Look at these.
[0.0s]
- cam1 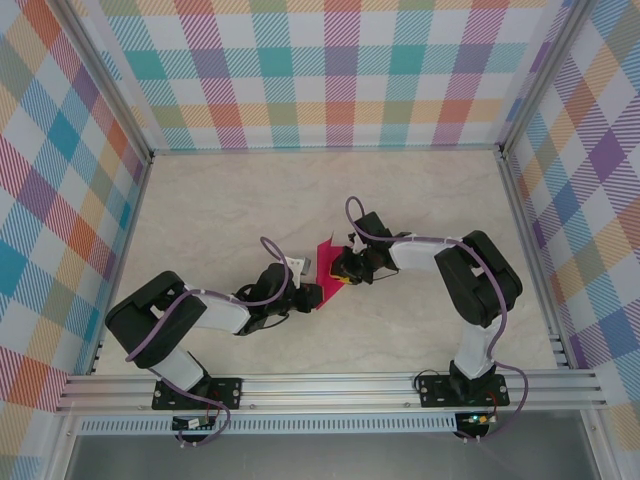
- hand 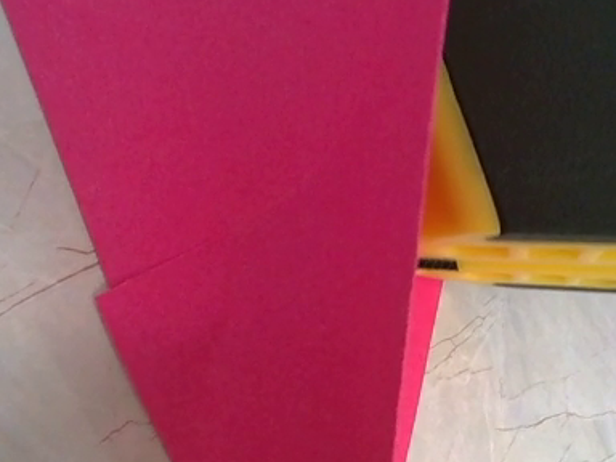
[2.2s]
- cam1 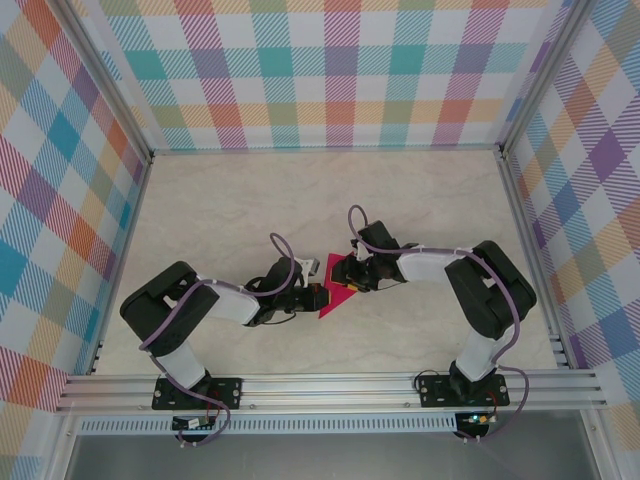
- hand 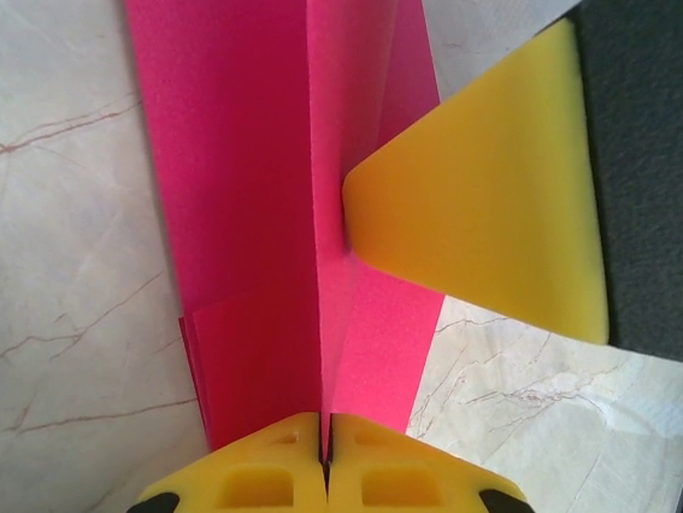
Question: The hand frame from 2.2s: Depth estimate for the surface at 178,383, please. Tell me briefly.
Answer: 3.2 inches or so.

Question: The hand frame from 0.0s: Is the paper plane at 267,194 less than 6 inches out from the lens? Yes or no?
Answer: yes

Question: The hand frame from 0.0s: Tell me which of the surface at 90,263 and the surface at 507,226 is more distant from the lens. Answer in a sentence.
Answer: I think the surface at 90,263.

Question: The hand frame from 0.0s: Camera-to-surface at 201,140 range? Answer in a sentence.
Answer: It's roughly 4.0 inches from the lens.

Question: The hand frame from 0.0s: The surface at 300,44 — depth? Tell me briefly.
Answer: Looks like 3.6 inches.

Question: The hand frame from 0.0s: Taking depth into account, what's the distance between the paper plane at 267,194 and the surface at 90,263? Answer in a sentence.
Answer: It's about 1.3 inches.

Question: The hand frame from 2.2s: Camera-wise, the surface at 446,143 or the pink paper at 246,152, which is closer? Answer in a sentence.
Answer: The closer one is the surface at 446,143.

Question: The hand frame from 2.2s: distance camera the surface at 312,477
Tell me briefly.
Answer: Somewhere near 2.6 inches.

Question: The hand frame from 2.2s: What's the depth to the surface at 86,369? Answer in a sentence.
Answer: That's 2.8 inches.

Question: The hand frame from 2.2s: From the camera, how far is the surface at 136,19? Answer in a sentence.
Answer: It's about 3.1 inches away.

